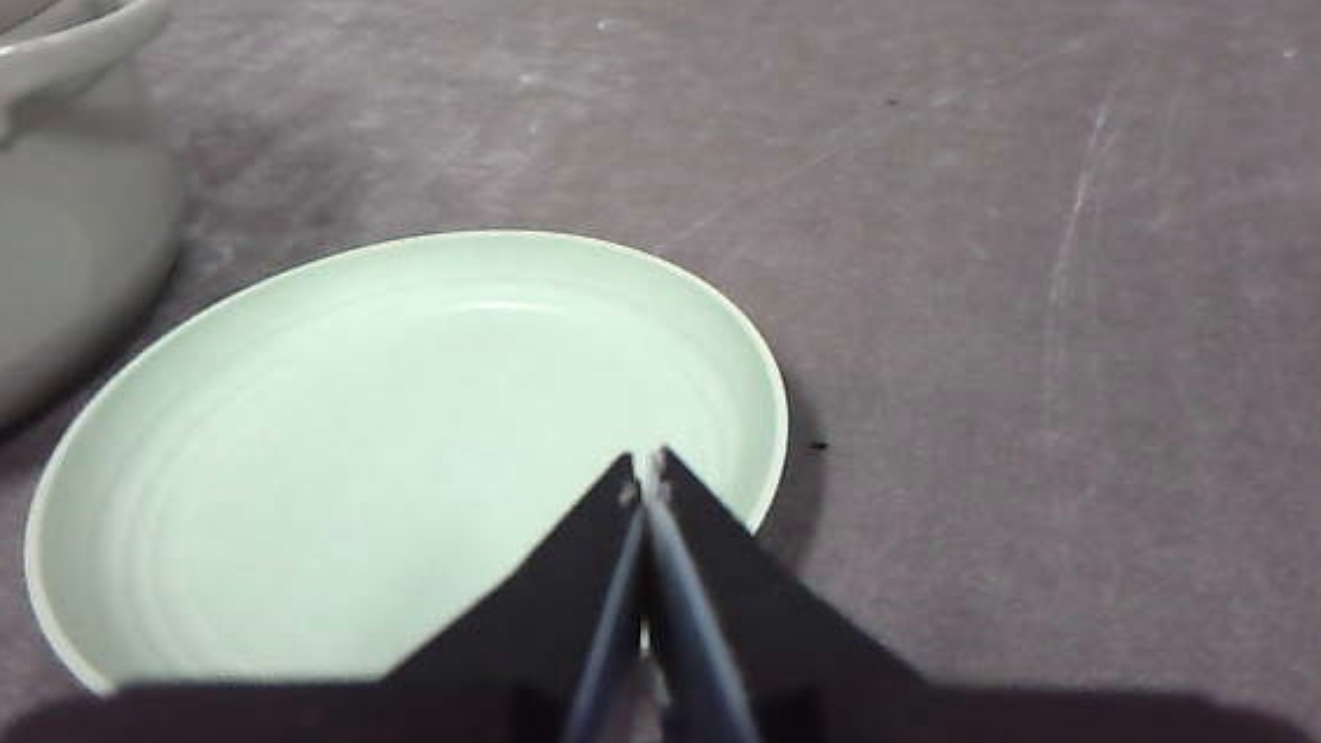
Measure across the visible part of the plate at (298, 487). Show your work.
Actual size: about 19.9 cm
Opposite edges: (32, 590), (739, 313)
Size in pixels = sqrt((739 - 32)^2 + (590 - 313)^2) = 759 px
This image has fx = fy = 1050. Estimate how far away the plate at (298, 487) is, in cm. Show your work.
Depth = focal length * actual size / size in pixels = 1050 * 19.9 / 759 = 27.5 cm
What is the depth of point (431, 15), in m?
0.654
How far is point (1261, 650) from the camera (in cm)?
24.5
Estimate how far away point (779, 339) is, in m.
0.355
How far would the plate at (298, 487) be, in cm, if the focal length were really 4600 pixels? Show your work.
Depth = focal length * actual size / size in pixels = 4600 * 19.9 / 759 = 120.6 cm
